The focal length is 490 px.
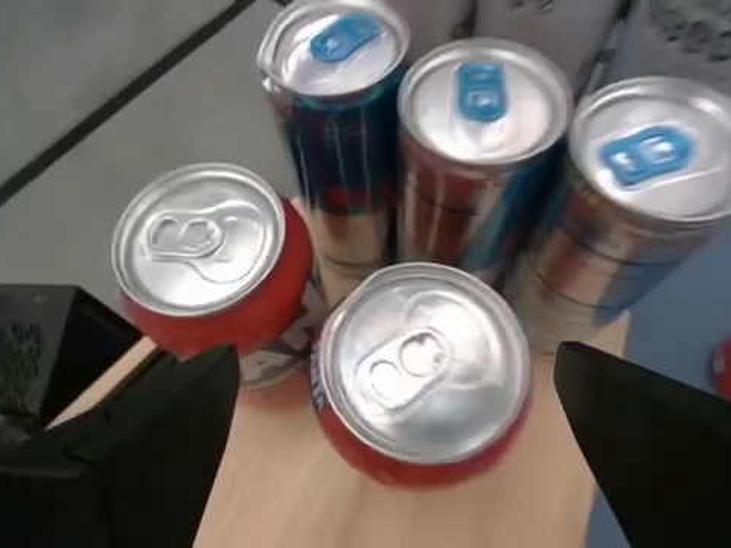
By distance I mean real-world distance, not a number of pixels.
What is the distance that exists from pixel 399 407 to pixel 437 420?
0.40 inches

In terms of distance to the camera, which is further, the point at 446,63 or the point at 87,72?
the point at 87,72

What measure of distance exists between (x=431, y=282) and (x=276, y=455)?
0.474ft

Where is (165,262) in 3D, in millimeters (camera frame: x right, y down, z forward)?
(-59, -3, 142)

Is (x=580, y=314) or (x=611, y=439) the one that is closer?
(x=611, y=439)

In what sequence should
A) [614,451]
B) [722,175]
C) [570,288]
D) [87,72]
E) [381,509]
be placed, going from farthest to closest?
1. [87,72]
2. [381,509]
3. [570,288]
4. [722,175]
5. [614,451]

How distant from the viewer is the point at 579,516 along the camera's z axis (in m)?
0.222

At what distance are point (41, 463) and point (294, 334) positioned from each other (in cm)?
10.9

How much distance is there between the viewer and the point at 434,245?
0.610 feet

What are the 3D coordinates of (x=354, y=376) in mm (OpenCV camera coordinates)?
(-3, 27, 130)

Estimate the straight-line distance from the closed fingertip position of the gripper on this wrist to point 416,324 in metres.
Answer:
0.028

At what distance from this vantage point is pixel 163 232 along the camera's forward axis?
14.6 centimetres

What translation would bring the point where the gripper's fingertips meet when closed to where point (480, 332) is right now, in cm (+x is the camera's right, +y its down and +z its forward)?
(2.4, -0.4, 2.6)

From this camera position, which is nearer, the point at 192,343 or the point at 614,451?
the point at 614,451

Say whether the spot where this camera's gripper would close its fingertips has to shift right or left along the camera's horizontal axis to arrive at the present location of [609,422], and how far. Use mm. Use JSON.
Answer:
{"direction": "right", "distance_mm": 37}

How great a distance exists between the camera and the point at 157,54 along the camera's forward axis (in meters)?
1.593

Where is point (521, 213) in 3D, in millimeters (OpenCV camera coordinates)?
(53, -20, 168)

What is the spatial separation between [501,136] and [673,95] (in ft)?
0.183

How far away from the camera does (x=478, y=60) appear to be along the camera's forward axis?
0.514 ft

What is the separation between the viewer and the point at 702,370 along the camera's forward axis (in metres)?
0.404

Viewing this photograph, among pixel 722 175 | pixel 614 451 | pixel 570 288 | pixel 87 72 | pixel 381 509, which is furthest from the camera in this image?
pixel 87 72

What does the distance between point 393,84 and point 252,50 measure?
1617 millimetres

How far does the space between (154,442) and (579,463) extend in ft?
0.721

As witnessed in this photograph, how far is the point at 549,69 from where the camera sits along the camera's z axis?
0.155 m

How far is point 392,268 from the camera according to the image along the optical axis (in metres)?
0.144

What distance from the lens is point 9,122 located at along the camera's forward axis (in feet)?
4.829

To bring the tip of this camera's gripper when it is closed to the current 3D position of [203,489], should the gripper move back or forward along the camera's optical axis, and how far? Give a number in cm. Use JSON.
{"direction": "back", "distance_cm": 2.2}
